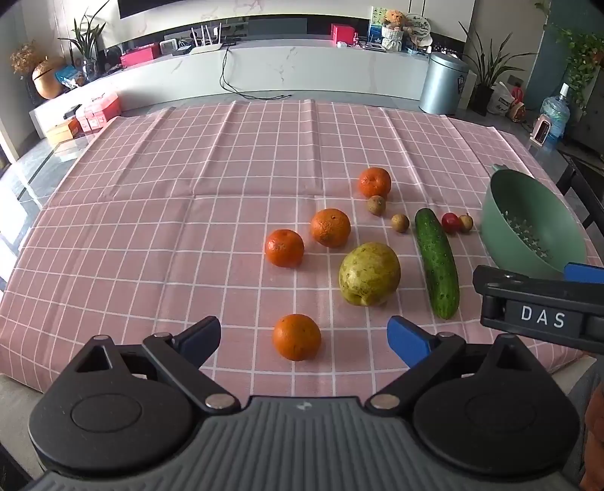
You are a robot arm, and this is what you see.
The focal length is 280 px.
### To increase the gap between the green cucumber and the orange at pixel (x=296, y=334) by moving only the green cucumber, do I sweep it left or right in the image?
right

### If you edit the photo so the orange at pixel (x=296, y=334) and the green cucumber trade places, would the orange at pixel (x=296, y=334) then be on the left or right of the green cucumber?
right

